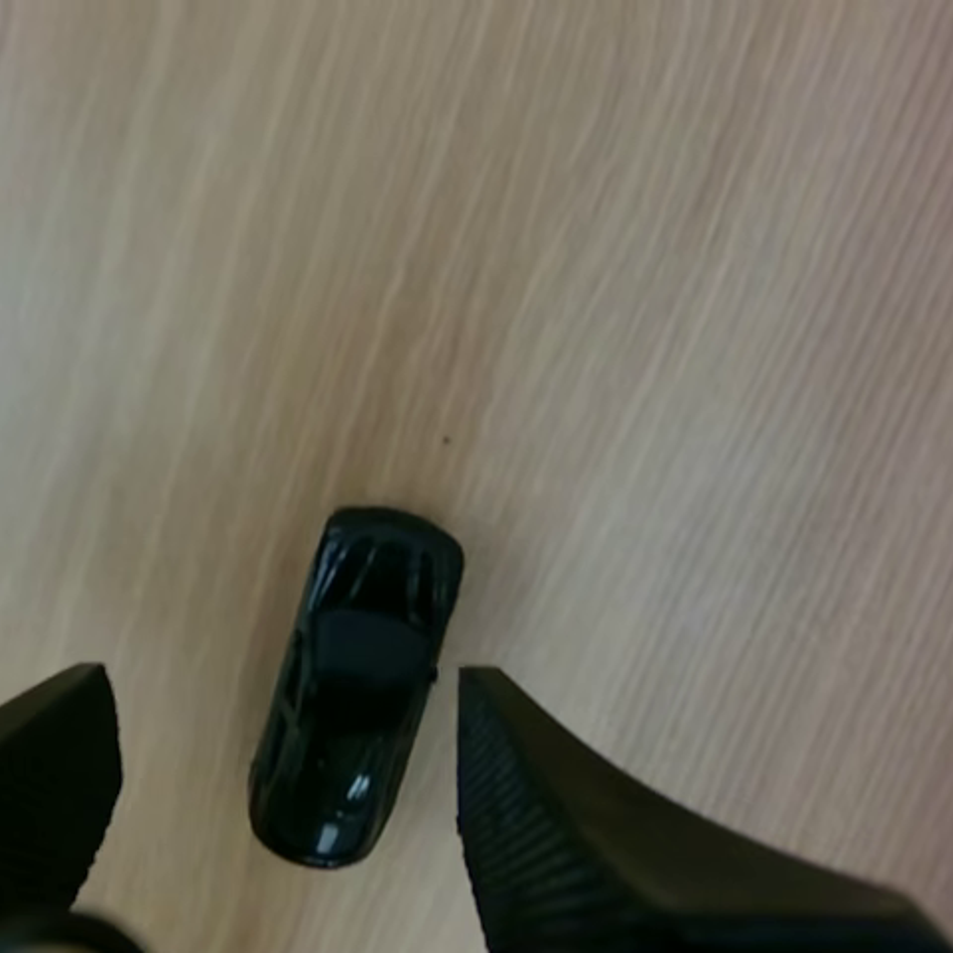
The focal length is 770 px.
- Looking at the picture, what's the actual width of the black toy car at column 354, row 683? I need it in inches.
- ~1.1 in
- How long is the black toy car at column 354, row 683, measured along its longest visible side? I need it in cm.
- ~6.8 cm
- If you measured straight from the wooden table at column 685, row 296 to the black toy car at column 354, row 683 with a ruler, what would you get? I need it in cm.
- ~9.4 cm
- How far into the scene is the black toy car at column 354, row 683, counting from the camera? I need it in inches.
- ~5.3 in
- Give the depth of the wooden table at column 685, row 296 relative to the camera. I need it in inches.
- ~5.7 in
